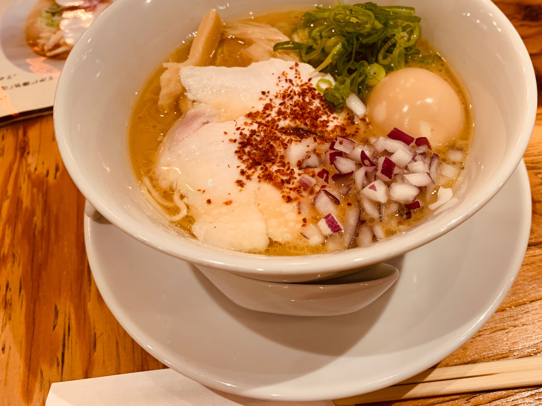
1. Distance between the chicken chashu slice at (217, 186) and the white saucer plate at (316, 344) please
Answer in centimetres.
8.5 centimeters.
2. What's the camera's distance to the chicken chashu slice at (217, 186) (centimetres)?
24.7 centimeters.
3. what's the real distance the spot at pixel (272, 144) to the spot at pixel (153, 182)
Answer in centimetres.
6.0 centimeters.
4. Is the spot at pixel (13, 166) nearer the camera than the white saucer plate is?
Nope.
